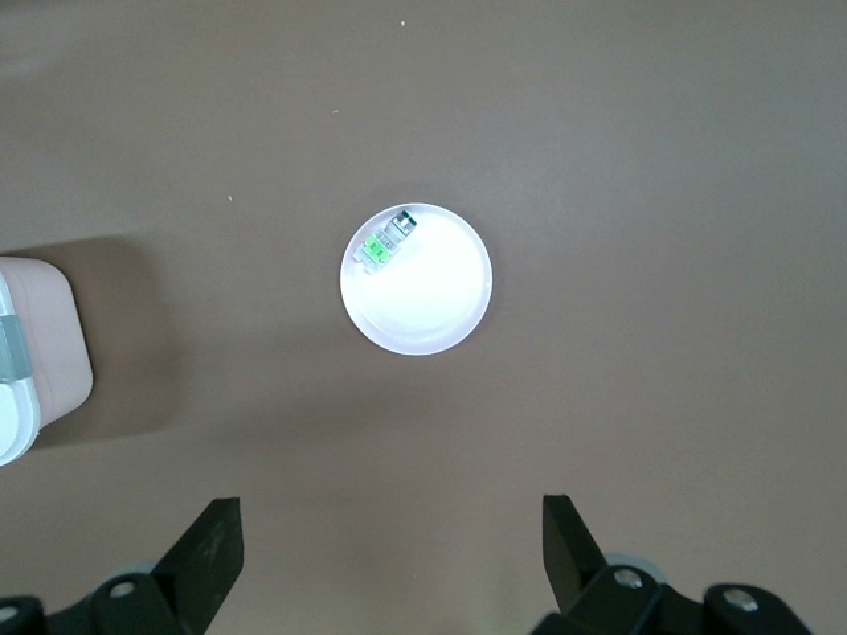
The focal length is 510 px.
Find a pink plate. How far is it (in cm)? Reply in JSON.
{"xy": [430, 319], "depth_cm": 64.4}
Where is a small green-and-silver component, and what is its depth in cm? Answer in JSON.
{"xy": [391, 241], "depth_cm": 60.8}
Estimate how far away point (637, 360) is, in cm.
64.9
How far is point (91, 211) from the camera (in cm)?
63.4
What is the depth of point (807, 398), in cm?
65.3
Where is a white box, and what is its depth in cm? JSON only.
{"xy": [27, 332], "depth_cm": 53.6}
